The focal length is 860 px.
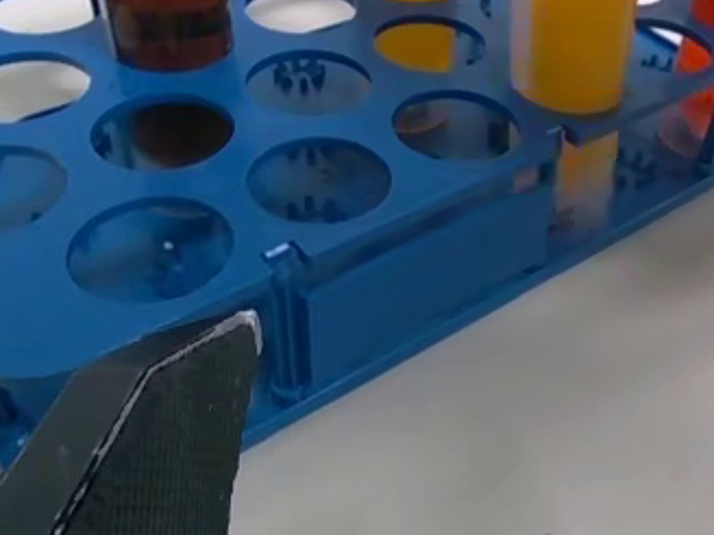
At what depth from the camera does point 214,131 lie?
20.3cm

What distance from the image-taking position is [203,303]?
6.14 inches

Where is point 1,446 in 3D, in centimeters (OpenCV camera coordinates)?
(-6.8, 3.5, 17.7)

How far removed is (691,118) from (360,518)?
149 mm

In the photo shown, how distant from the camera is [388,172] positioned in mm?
181

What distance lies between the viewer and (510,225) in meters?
0.200

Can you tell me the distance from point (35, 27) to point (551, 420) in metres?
0.219

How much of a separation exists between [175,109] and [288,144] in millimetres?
31

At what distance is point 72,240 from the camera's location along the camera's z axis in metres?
0.168

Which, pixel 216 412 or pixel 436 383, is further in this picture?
pixel 436 383

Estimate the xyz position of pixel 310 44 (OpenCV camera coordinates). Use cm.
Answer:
(-1.1, -5.6, 21.9)

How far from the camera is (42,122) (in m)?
0.195

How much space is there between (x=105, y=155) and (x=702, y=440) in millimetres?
144

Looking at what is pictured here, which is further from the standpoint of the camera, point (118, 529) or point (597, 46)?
point (597, 46)

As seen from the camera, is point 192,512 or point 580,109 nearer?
point 192,512

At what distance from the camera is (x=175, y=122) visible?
20.5cm

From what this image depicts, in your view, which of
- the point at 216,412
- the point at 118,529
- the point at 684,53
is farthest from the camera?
the point at 684,53

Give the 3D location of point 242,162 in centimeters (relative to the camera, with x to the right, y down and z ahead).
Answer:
(-2.3, -2.2, 18.4)

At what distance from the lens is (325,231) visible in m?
0.169

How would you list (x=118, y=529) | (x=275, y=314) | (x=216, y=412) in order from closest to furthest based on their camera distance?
(x=118, y=529)
(x=216, y=412)
(x=275, y=314)

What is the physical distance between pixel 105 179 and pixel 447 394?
0.276ft

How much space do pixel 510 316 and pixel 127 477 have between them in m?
0.148

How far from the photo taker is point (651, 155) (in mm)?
245
